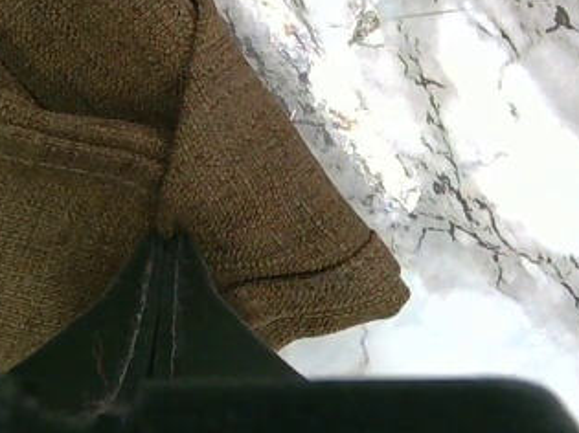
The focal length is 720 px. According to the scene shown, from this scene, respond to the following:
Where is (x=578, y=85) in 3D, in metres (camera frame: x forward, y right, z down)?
(0.167, 0.064, -0.030)

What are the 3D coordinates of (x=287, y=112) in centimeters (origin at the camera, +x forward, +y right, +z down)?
(15.6, -0.1, -2.3)

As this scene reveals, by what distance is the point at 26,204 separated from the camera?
131mm

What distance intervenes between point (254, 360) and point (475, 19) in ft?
0.33

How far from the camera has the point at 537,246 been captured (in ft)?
0.59

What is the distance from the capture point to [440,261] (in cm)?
17.8

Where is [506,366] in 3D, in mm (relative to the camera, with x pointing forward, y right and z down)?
(193, 54, 37)

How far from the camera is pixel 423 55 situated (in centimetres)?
15.7

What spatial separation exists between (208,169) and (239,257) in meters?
0.02

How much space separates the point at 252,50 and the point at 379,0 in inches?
1.12

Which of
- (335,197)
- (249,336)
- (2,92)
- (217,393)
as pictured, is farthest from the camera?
(335,197)

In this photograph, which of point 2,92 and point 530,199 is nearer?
point 2,92

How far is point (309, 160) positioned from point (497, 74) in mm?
49

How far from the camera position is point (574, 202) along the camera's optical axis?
179 mm

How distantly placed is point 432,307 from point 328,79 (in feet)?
0.21

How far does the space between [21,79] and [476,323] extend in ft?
0.40

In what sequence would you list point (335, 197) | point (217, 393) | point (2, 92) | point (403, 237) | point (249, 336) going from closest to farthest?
point (217, 393) < point (249, 336) < point (2, 92) < point (335, 197) < point (403, 237)

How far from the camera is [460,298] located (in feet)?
0.60

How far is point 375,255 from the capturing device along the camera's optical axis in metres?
0.15

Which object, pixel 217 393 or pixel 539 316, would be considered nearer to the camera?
pixel 217 393

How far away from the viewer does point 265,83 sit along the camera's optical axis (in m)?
0.15

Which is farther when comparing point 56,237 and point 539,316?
point 539,316

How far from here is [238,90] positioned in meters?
0.14
